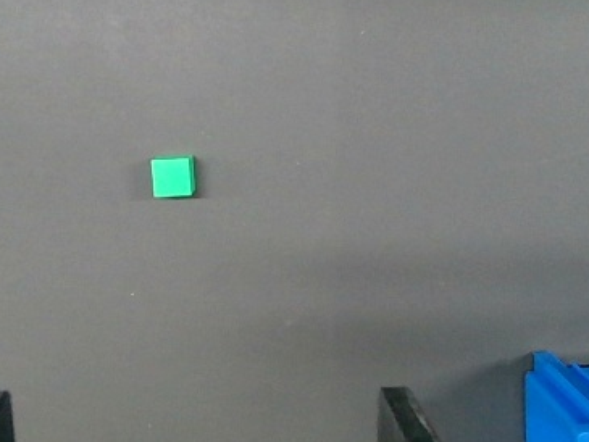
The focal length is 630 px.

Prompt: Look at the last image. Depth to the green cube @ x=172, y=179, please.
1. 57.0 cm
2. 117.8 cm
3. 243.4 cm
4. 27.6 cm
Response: 1

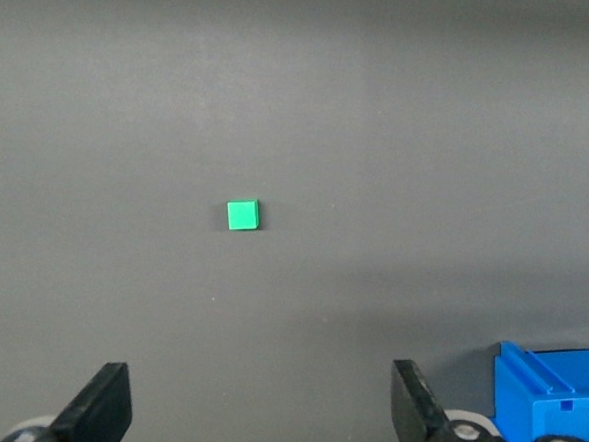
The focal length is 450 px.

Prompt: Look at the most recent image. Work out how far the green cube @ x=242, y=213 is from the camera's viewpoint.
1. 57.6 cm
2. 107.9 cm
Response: 1

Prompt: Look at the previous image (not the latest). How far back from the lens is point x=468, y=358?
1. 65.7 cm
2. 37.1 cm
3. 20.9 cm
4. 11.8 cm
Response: 1

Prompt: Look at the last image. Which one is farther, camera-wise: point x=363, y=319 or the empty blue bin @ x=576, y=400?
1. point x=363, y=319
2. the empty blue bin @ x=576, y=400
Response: 1

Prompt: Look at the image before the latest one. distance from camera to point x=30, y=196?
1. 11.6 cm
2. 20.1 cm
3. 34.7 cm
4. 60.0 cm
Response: 4

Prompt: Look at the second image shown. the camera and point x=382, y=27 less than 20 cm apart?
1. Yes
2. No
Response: 2

